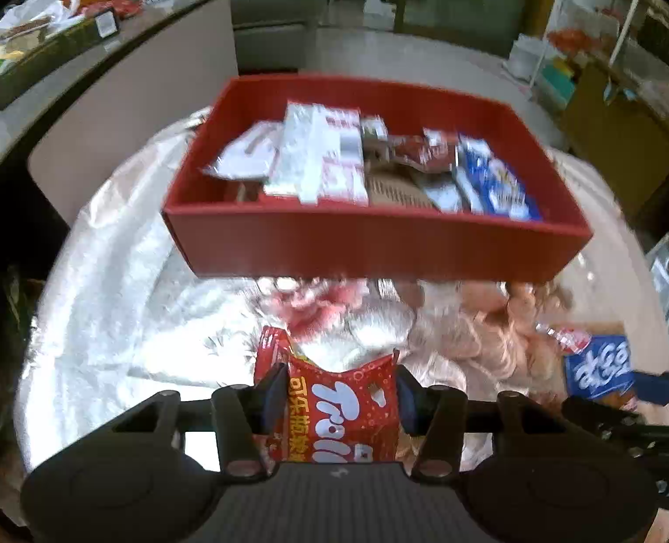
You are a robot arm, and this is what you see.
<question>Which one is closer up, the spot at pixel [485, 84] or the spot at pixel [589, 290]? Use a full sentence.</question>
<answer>Comparing the spot at pixel [485, 84] and the spot at pixel [589, 290], the smaller distance from the camera belongs to the spot at pixel [589, 290].</answer>
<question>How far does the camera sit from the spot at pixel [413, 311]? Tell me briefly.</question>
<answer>The depth of the spot at pixel [413, 311] is 0.217 m.</answer>
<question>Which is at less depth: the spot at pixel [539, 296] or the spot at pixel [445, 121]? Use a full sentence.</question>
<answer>Between the spot at pixel [445, 121] and the spot at pixel [539, 296], the nearer to the camera turns out to be the spot at pixel [539, 296].</answer>
